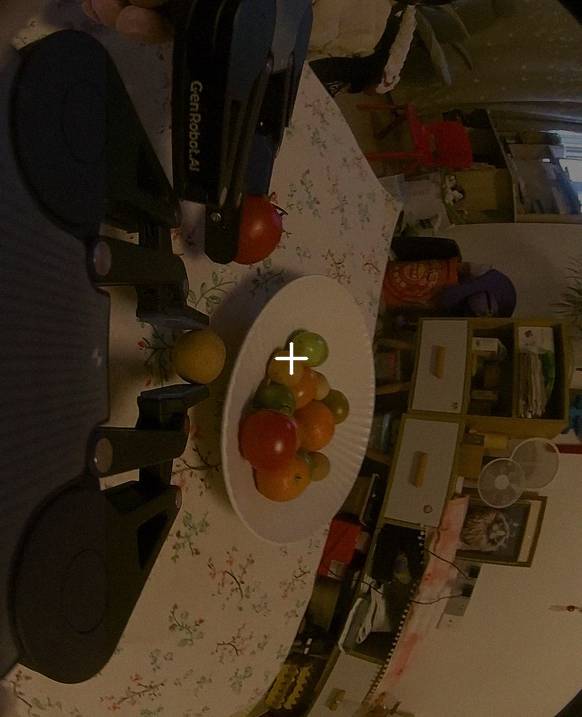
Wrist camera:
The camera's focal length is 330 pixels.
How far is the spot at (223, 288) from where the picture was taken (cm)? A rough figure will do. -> Somewhere near 22 cm.
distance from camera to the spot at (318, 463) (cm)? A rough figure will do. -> I'd estimate 26 cm.
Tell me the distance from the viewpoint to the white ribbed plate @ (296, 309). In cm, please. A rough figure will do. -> Close to 24 cm.
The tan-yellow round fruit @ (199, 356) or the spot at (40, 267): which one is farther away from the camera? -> That would be the tan-yellow round fruit @ (199, 356).
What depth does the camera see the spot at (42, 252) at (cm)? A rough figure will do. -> Around 4 cm.
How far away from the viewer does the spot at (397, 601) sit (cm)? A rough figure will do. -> About 85 cm from the camera.
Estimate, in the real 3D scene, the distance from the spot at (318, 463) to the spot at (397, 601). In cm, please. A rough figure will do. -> Approximately 103 cm.
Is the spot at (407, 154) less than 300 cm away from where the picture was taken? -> Yes.
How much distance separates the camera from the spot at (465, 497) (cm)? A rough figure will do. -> Estimated at 94 cm.
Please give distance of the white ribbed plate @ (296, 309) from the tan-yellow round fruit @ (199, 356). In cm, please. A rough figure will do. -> About 12 cm.
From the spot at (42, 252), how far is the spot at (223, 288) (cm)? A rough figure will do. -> About 18 cm.
